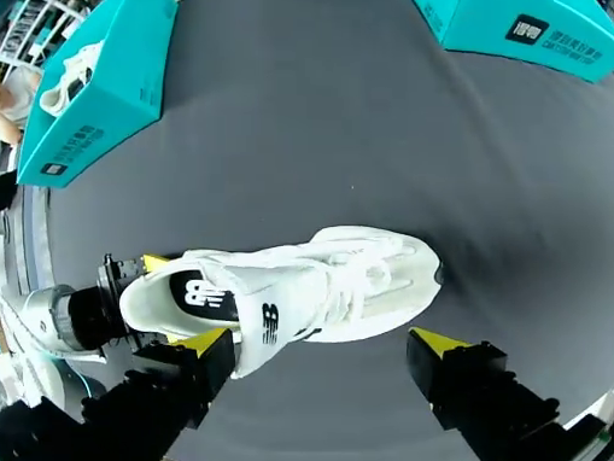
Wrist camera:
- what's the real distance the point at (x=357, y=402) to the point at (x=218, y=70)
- The actual distance between the point at (x=357, y=402) and the point at (x=218, y=70) is close to 465 millimetres.
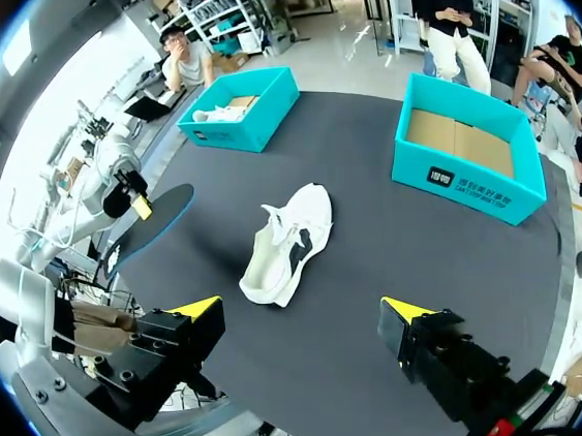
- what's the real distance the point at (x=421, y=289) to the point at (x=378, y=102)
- The actual distance between the point at (x=421, y=289) and the point at (x=378, y=102) is close to 571 millimetres.
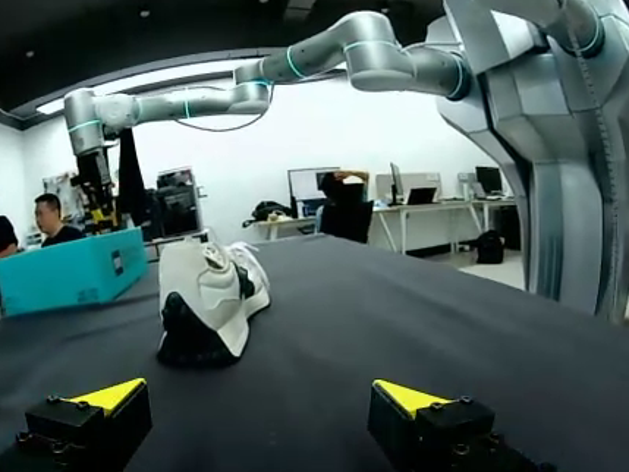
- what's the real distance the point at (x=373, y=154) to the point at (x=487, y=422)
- The actual distance between the point at (x=373, y=154) and the point at (x=487, y=422) is close to 3890 millimetres.
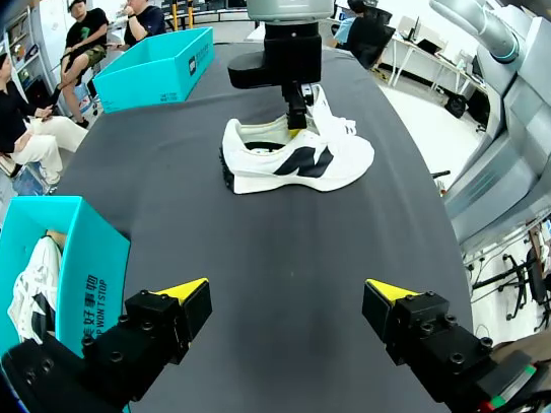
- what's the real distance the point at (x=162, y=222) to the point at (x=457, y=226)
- The actual distance between the point at (x=162, y=222) and the point at (x=457, y=226) is close to 921 millimetres.
